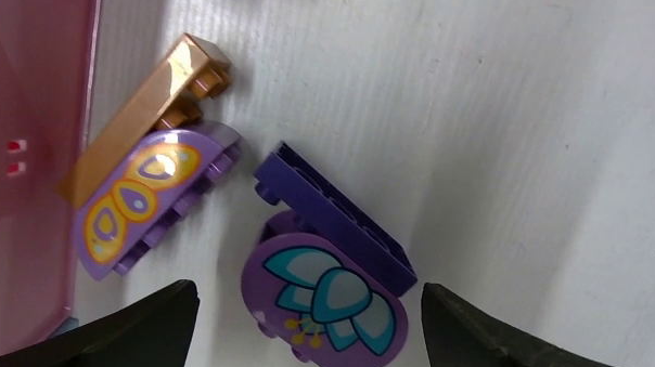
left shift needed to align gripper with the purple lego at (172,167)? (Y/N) Y
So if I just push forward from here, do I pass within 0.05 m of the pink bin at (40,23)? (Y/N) N
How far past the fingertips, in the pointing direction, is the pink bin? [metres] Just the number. 0.039
